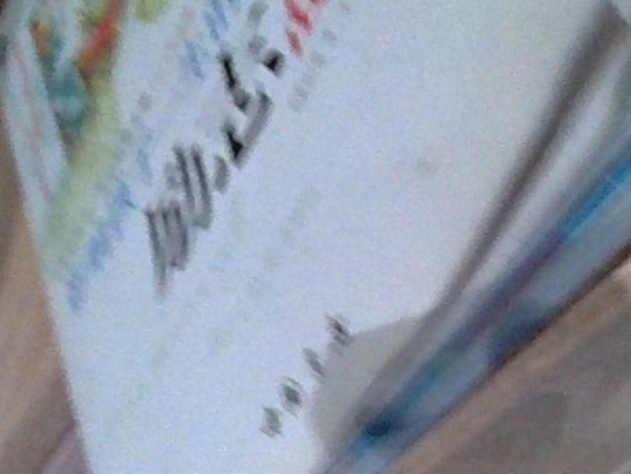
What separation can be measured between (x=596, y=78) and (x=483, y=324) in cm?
3.1

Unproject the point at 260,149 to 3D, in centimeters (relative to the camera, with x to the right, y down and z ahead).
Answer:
(-0.9, -1.4, 14.1)

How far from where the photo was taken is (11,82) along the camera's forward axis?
262 millimetres

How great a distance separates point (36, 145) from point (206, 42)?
0.295 feet

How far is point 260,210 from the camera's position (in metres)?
0.138

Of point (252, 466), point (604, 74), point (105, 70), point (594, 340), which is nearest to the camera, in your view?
point (604, 74)

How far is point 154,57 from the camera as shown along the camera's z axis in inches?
7.20

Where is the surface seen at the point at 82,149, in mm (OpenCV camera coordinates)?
(-56, -20, 207)

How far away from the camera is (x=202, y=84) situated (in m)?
0.162

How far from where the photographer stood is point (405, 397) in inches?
4.22

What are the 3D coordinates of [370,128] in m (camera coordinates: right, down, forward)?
(0.008, -0.015, 0.119)

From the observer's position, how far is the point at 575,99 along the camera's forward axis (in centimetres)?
9.2

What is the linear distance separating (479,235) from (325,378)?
0.032 meters

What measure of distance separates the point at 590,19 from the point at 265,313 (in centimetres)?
6.4

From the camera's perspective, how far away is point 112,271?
7.18 inches

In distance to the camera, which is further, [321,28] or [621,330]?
[621,330]

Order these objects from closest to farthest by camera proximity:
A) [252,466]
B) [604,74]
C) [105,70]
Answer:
[604,74]
[252,466]
[105,70]

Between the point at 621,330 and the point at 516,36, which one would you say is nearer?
the point at 516,36

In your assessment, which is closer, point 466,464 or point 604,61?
point 604,61

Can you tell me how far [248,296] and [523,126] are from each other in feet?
0.186

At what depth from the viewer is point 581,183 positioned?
3.56 inches

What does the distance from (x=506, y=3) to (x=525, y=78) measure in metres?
0.011

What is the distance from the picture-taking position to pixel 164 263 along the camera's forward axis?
0.162 metres
